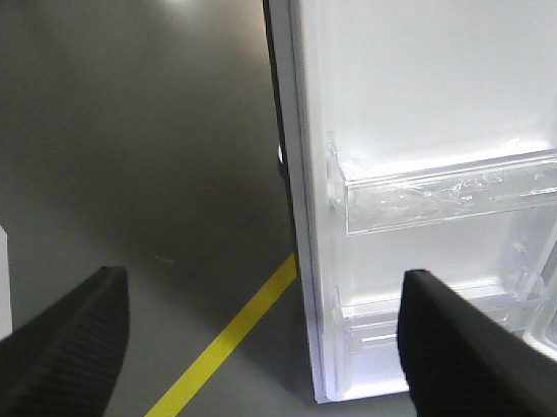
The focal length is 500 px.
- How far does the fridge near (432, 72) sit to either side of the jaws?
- right: 16.8 centimeters
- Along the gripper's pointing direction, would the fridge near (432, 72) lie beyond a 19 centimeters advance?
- yes
